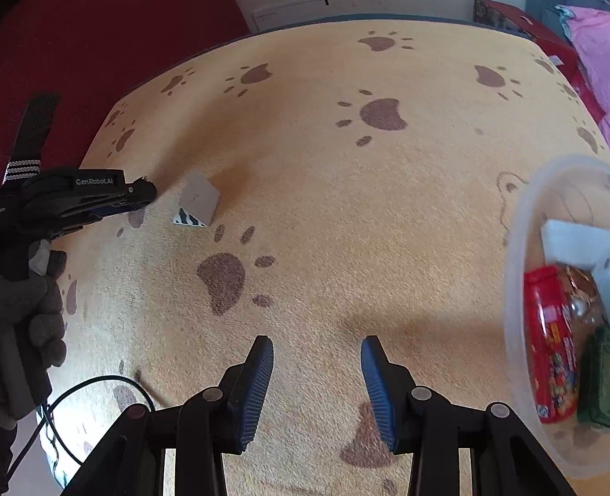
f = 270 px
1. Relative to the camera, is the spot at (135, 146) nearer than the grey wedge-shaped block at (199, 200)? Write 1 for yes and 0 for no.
0
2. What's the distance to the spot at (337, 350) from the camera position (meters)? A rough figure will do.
0.15 m, roughly.
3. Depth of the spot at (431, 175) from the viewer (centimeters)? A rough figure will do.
It's about 17 cm away.
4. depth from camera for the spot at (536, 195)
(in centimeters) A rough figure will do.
Approximately 12 cm.
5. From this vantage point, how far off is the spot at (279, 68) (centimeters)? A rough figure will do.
Estimated at 26 cm.
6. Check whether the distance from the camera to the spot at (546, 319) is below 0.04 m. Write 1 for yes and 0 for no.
0
